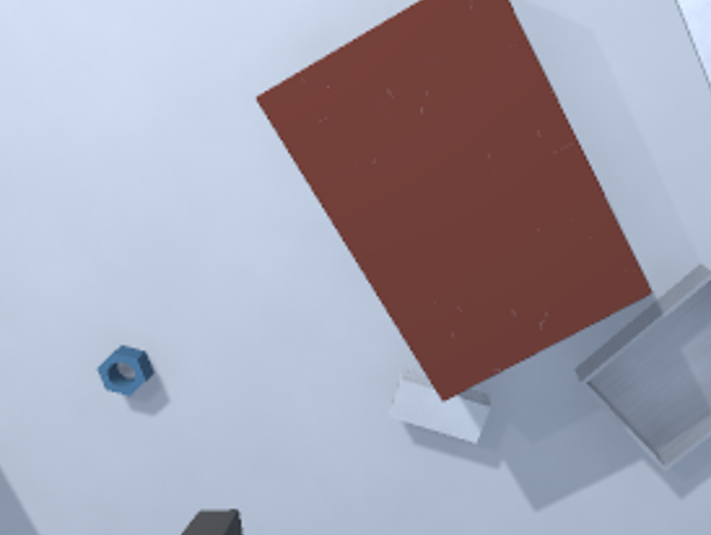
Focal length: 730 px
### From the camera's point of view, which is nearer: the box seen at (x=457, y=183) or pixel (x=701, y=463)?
box seen at (x=457, y=183)

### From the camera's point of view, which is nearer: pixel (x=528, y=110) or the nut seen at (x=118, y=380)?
pixel (x=528, y=110)

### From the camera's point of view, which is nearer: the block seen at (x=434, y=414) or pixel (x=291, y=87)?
pixel (x=291, y=87)

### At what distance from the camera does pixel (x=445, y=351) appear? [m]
0.377

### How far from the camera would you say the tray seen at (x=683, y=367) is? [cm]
43.4

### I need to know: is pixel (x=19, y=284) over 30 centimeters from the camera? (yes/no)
Yes

